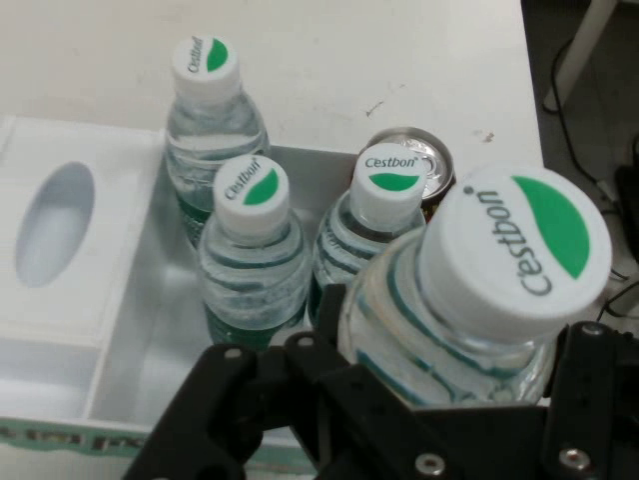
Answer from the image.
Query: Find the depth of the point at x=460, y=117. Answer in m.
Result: approx. 0.534 meters
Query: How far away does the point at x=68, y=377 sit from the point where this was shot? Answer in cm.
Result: approx. 37.3 centimeters
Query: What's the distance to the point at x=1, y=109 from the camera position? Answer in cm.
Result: approx. 50.2 centimeters
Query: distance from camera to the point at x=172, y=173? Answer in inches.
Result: approx. 13.6 inches
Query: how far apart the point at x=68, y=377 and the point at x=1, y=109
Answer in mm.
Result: approx. 255 millimeters
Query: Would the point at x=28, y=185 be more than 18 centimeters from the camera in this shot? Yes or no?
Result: yes
